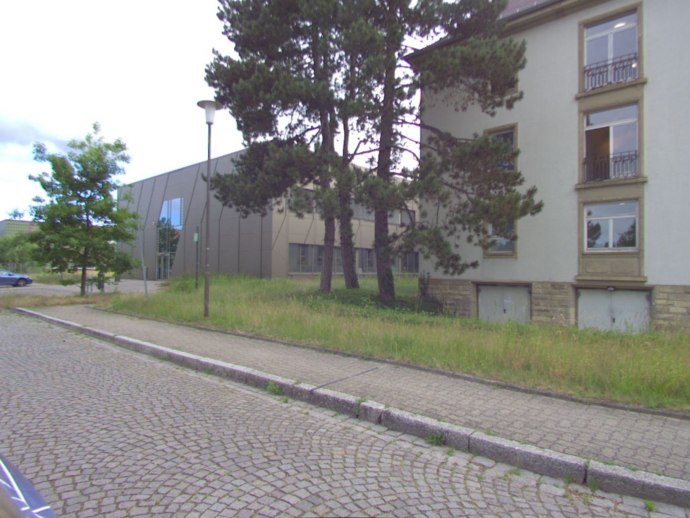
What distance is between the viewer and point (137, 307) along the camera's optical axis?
13.4 meters

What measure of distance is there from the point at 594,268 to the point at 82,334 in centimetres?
1700

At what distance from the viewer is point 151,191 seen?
1666 inches

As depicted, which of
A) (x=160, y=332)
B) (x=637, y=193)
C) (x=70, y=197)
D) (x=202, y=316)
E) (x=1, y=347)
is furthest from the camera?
(x=70, y=197)

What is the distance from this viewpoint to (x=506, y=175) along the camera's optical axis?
51.5ft

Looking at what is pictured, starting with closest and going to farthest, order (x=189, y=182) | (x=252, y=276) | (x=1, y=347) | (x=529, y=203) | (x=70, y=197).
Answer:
(x=1, y=347), (x=529, y=203), (x=70, y=197), (x=252, y=276), (x=189, y=182)

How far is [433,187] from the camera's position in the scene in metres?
12.5

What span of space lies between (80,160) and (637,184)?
22103 mm

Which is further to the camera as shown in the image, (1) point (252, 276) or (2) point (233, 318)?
(1) point (252, 276)

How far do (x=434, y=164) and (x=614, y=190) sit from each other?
782 cm

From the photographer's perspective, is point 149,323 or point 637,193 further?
point 637,193

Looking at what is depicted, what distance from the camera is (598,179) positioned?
65.9 ft

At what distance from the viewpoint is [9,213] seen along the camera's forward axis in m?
17.4

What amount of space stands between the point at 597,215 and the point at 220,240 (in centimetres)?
2566

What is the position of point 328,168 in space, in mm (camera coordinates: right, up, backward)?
(-478, 2602, -12790)

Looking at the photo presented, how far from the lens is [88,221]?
18486mm

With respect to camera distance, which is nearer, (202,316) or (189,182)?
(202,316)

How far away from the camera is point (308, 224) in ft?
106

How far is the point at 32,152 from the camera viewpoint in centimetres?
1837

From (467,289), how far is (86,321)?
15.0 metres

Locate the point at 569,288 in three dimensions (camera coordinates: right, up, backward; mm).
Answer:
(8894, -1119, -16971)

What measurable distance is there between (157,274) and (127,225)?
24384 millimetres

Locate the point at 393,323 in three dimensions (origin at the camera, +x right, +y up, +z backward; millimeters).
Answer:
(1217, -1568, -10691)
